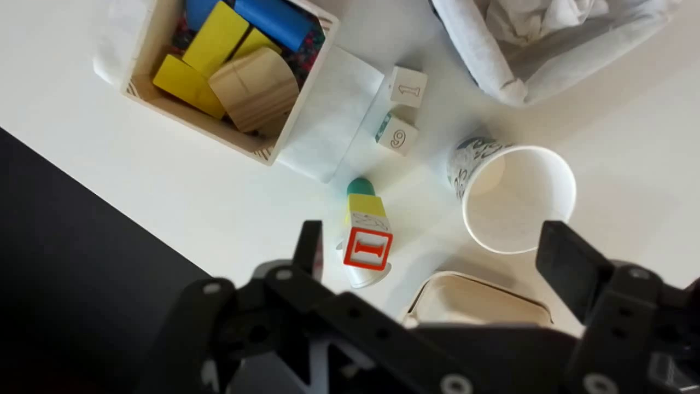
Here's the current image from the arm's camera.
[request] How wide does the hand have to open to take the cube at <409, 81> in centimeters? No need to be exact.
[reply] 3
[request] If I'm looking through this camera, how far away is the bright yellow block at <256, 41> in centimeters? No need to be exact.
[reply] 35
